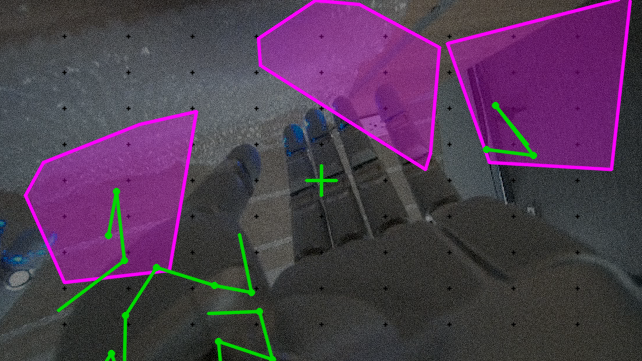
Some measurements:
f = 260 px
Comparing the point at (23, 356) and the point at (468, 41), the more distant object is the point at (23, 356).
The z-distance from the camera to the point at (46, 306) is 50.5 centimetres.
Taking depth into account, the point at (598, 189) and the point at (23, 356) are 199.0 centimetres apart.
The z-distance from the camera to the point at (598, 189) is 119.0 centimetres.
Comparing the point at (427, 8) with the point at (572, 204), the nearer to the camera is the point at (427, 8).
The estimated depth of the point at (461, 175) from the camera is 153.7 centimetres.
